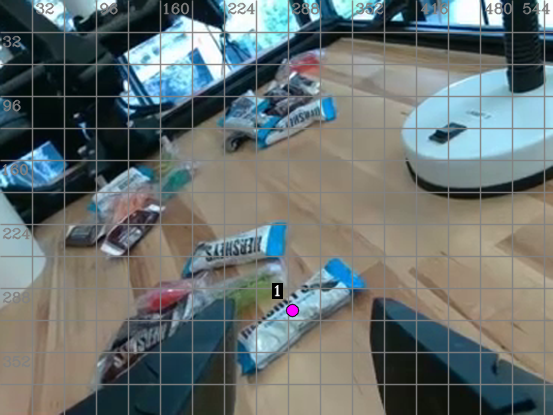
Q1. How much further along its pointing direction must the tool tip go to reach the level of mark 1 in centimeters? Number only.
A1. 16.7

